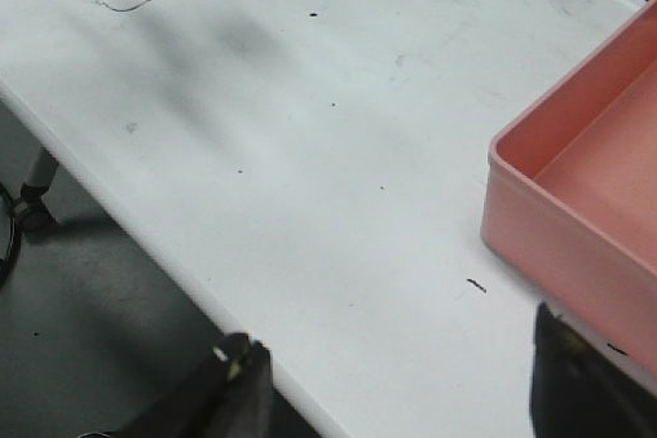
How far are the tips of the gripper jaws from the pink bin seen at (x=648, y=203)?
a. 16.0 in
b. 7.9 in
a. 16.0 in

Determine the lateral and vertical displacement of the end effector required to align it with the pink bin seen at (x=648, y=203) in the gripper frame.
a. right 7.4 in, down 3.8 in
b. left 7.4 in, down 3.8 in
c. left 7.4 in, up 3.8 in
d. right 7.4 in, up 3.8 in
a. right 7.4 in, down 3.8 in

